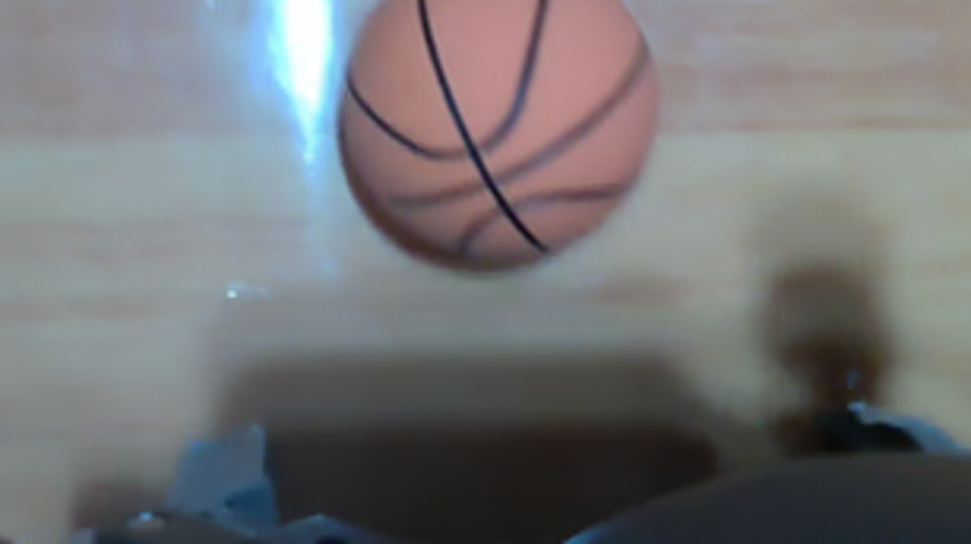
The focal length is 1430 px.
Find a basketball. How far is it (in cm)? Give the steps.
Location: (501, 99)
Edge pixels: (350, 81), (652, 136)
Size in the image = sqrt((652 - 350)^2 + (136 - 81)^2) = 307 px
True size ≈ 5.6 cm
Distance from the camera = focal length * true size / size in the image = 1430 * 5.6 / 307 = 26.1 cm
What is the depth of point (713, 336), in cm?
30.6
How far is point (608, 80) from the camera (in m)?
0.255
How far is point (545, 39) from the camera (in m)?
0.254
